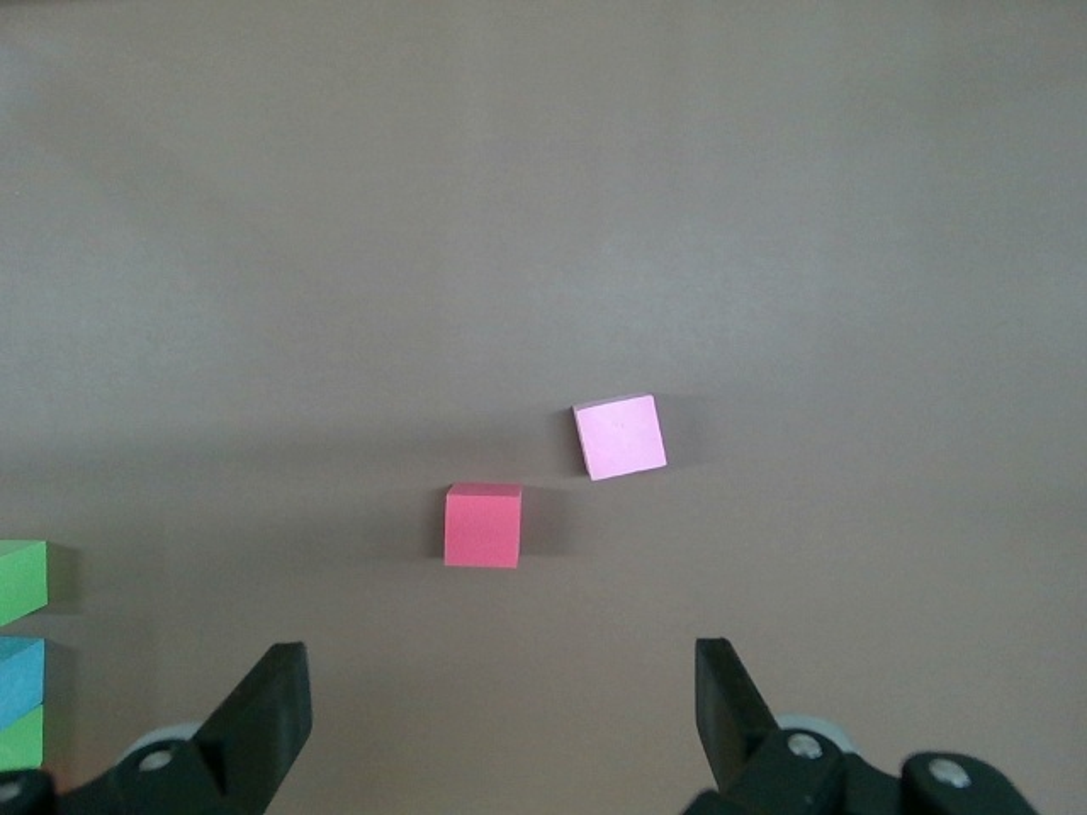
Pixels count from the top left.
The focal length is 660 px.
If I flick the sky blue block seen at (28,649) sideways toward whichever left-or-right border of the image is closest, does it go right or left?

left

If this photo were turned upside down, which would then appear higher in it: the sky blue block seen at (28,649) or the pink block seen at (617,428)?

the sky blue block

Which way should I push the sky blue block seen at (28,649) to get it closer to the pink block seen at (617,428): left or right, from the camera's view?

right

